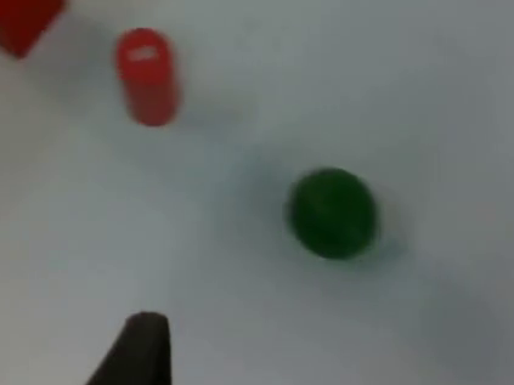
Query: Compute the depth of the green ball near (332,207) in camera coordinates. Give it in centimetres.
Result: About 35.2 cm from the camera.
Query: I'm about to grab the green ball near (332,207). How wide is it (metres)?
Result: Looks like 0.045 m.
